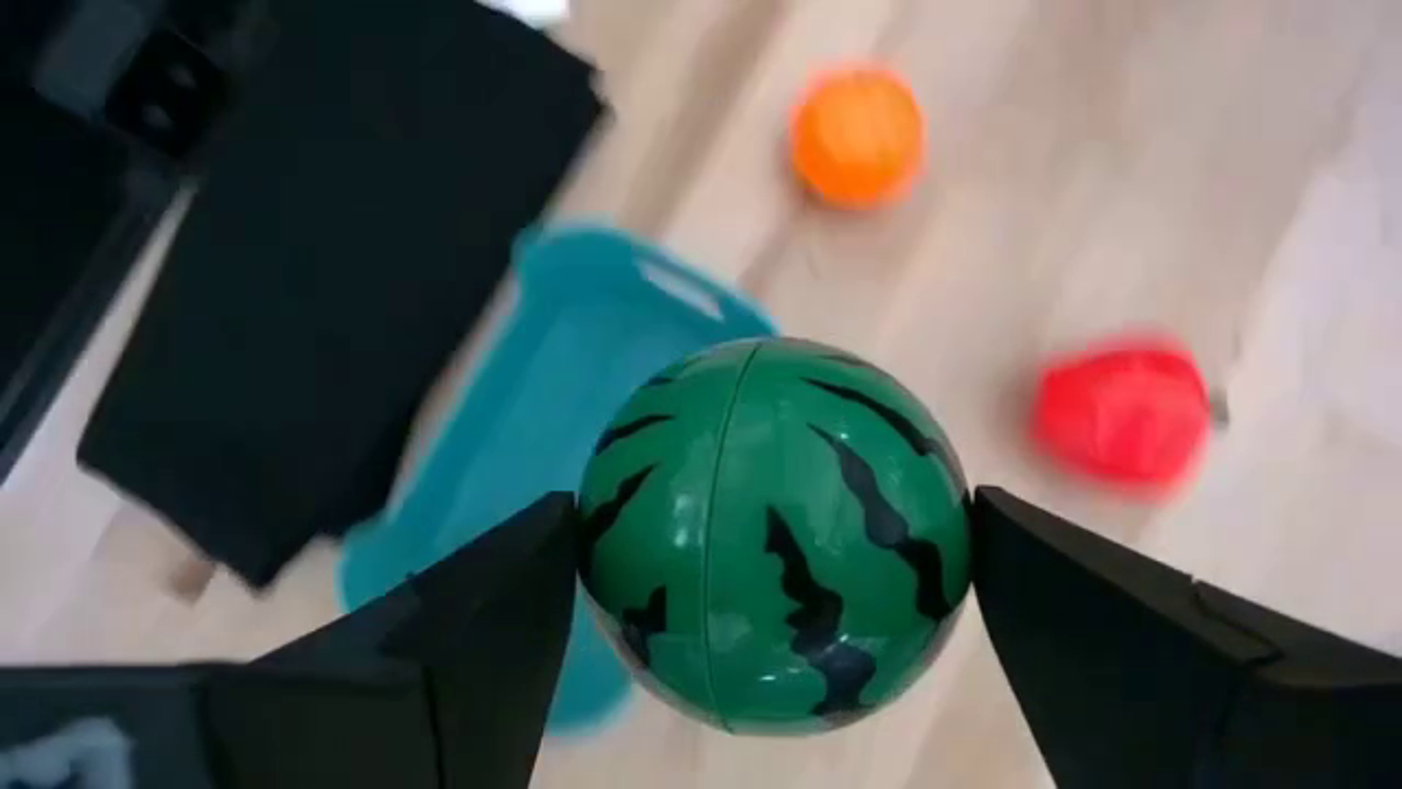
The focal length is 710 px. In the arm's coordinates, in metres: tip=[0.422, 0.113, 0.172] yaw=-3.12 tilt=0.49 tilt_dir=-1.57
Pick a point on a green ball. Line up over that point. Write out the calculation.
Green ball: at (776, 533)
Going straight down, the gripper lands at: (771, 520)
Offset right in the image: about -0.001 m
Offset up in the image: about -0.001 m
Image right, in the arm's axes = (cos(yaw), sin(yaw)) = (cos(-3.12), sin(-3.12)) = (-1.000, -0.022)
Image up, in the arm's axes = (-sin(yaw), cos(yaw)) = (0.022, -1.000)
Move = offset right * image right + offset up * image up = -0.001 * (-1.000, -0.022) + (-0.001) * (0.022, -1.000) = (0.001, 0.001) m
Goal = tip + move = (0.422, 0.113) + (0.001, 0.001) = (0.423, 0.114) m
Length of the move = sqrt(0.001^2 + 0.001^2) = 0.001 m
Lined up to begin with (within 0.02 m)? 0.001 < 0.02, so yes
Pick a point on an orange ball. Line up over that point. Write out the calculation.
Orange ball: at (859, 123)
Going straight down, the gripper lands at: (771, 520)
Offset right in the image: about 0.049 m
Offset up in the image: about 0.139 m
Image right, in the arm's axes = (cos(yaw), sin(yaw)) = (cos(-3.12), sin(-3.12)) = (-1.000, -0.022)
Image up, in the arm's axes = (-sin(yaw), cos(yaw)) = (0.022, -1.000)
Move = offset right * image right + offset up * image up = 0.049 * (-1.000, -0.022) + 0.139 * (0.022, -1.000) = (-0.046, -0.140) m
Goal = tip + move = (0.422, 0.113) + (-0.046, -0.140) = (0.376, -0.027) m
Length of the move = sqrt((-0.046)^2 + (-0.140)^2) = 0.147 m
Lined up to begin with (within 0.02 m)? 0.147 >= 0.02, so no
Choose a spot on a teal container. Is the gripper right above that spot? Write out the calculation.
Teal container: at (621, 310)
Going straight down, the gripper lands at: (771, 520)
Offset right in the image: about -0.041 m
Offset up in the image: about 0.076 m
Image right, in the arm's axes = (cos(yaw), sin(yaw)) = (cos(-3.12), sin(-3.12)) = (-1.000, -0.022)
Image up, in the arm's axes = (-sin(yaw), cos(yaw)) = (0.022, -1.000)
Move = offset right * image right + offset up * image up = -0.041 * (-1.000, -0.022) + 0.076 * (0.022, -1.000) = (0.043, -0.075) m
Goal = tip + move = (0.422, 0.113) + (0.043, -0.075) = (0.465, 0.038) m
Length of the move = sqrt(0.043^2 + (-0.075)^2) = 0.086 m
Lined up (within 0.02 m)? 0.086 >= 0.02, so no
